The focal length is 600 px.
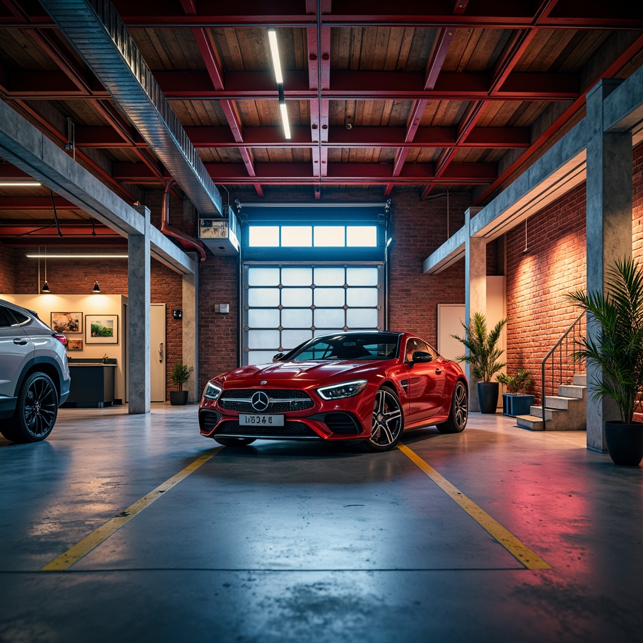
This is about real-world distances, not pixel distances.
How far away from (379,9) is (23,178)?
808 cm

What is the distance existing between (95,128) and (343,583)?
11.1m

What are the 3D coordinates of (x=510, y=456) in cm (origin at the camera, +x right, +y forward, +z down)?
(190, 604, 136)

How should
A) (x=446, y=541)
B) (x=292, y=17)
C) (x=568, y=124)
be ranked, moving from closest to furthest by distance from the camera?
1. (x=446, y=541)
2. (x=292, y=17)
3. (x=568, y=124)

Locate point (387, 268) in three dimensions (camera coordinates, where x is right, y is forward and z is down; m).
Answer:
(1.80, 16.28, -1.44)

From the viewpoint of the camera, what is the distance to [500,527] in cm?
335

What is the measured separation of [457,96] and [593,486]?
6667mm

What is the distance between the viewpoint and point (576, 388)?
9.26m

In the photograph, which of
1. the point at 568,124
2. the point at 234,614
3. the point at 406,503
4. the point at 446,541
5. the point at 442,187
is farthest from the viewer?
the point at 442,187

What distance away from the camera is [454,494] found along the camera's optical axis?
420cm

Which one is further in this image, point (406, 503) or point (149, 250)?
point (149, 250)

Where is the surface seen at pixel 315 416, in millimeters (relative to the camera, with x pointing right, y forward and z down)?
(-55, 5523, 871)

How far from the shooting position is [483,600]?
91.1 inches

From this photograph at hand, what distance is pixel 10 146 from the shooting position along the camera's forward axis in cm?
690

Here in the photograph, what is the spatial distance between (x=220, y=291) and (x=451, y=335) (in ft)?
20.8

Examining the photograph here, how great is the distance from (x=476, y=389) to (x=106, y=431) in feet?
24.1

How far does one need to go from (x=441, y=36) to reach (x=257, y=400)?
5348 millimetres

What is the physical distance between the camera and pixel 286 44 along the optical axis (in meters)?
8.47

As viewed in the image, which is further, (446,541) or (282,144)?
(282,144)

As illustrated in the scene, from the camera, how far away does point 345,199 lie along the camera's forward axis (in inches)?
647

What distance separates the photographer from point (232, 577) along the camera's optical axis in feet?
8.37

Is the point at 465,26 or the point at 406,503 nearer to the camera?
the point at 406,503

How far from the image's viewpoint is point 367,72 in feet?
30.1
